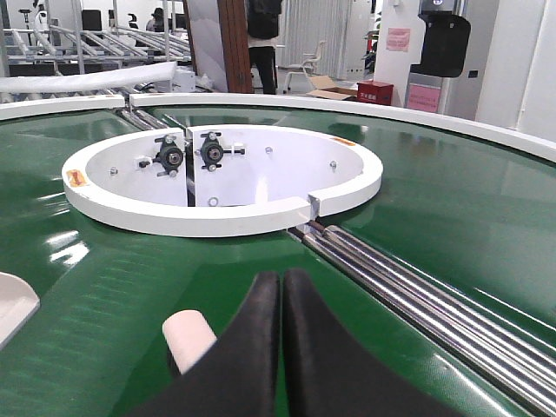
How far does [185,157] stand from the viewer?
3.642 feet

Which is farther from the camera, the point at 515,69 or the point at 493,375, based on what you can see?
the point at 515,69

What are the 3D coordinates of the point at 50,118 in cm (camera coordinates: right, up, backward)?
(-70.0, 22.9, -132.1)

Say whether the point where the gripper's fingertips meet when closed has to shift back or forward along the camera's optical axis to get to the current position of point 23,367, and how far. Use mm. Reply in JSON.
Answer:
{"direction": "forward", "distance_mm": 282}

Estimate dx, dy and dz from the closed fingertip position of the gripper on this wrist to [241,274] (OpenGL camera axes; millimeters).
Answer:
(-50, -76, -442)

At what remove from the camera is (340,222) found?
728 mm

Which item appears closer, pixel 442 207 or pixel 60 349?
pixel 60 349

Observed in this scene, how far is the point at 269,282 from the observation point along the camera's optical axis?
0.106 m

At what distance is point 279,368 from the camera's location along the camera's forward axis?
10.9cm

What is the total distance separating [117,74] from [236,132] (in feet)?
3.420

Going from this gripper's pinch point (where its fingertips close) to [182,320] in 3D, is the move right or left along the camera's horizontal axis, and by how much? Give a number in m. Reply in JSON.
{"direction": "left", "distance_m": 0.087}

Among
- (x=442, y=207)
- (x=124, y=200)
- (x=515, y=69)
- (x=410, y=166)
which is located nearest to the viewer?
(x=124, y=200)

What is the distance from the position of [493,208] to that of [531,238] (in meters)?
0.124

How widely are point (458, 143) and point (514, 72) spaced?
256.0 centimetres

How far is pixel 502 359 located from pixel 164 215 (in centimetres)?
46.0

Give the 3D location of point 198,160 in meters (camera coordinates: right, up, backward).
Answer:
(-0.216, 0.088, -1.142)

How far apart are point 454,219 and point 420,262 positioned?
0.187 meters

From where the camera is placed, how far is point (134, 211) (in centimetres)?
63.7

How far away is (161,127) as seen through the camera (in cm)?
130.4

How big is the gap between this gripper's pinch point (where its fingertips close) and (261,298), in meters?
0.023

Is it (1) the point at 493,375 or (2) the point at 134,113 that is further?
(2) the point at 134,113

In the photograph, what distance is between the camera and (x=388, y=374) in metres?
0.068

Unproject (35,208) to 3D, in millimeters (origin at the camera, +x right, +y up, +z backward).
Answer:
(-407, -25, -718)

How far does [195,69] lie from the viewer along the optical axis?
239.9cm

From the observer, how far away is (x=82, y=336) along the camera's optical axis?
0.443m

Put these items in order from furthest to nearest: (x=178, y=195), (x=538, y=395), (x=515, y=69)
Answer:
1. (x=515, y=69)
2. (x=178, y=195)
3. (x=538, y=395)

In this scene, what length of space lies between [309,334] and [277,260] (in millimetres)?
521
